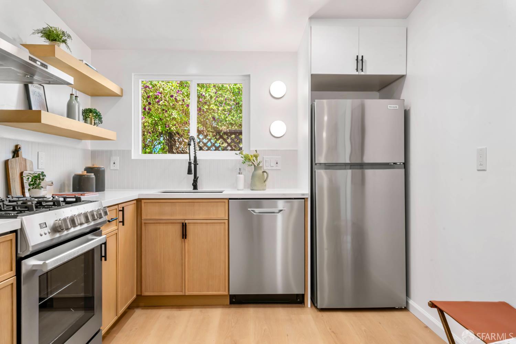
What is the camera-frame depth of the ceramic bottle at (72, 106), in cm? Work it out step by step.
Opposite edges: (72, 93), (72, 119)
True size across the line of sight ≈ 20.6 cm
Apparent size = 119 − 93 = 26 px
Focal length ≈ 360 px
Distance = focal length × true size ÷ apparent size = 360 × 20.6 ÷ 26 = 285.2 cm
